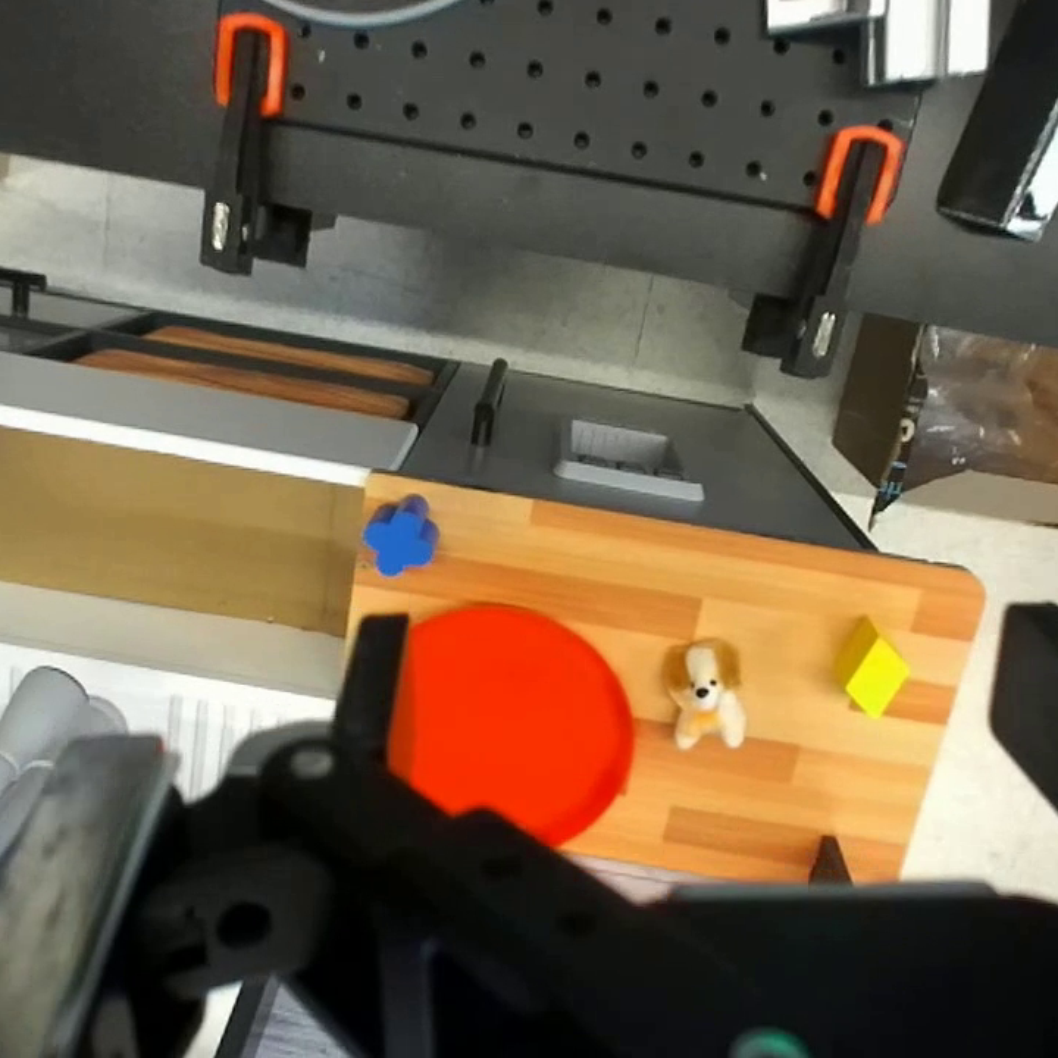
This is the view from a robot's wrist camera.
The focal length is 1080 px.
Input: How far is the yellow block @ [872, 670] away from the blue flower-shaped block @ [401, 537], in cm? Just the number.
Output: 29.4
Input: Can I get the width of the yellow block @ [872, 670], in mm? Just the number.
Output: 42
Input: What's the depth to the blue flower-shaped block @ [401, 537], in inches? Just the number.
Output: 25.5
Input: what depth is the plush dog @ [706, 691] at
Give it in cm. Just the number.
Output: 66.9
